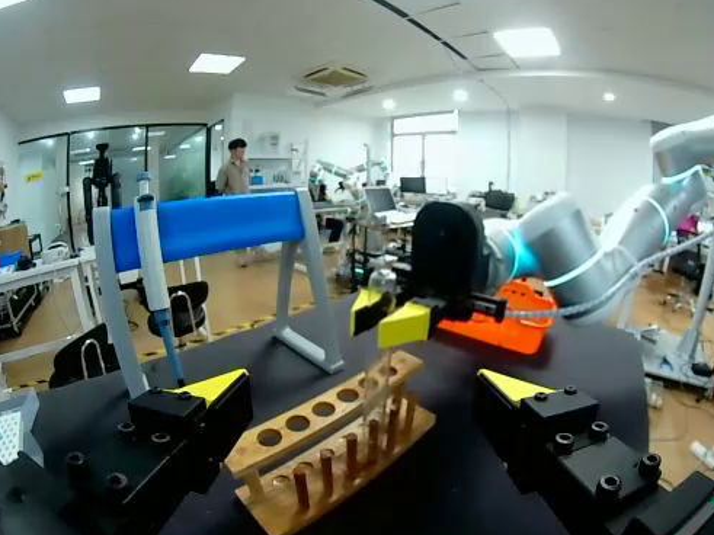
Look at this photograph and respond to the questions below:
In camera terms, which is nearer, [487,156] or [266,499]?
[266,499]

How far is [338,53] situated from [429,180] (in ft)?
11.20

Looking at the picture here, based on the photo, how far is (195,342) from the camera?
1.86 m

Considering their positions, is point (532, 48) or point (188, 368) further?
point (532, 48)

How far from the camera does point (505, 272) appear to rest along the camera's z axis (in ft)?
1.14

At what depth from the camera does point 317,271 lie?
1.444 feet

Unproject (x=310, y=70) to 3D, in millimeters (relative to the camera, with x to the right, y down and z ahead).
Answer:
(-638, -2656, 3530)

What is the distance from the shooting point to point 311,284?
0.44m

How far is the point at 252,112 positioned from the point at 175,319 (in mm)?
4225

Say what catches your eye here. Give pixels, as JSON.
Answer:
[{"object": "wooden rack", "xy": [317, 458]}]

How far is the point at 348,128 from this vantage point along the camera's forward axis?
18.664ft

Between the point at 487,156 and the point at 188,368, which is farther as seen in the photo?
the point at 487,156

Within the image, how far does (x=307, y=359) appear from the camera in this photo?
491 millimetres

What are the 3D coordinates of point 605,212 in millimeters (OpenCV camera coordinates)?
(3882, -836, 3624)

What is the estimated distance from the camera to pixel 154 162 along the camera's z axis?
4552 millimetres

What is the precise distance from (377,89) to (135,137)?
432.8 centimetres

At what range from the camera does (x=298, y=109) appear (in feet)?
15.93

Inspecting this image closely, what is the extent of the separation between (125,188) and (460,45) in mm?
5627
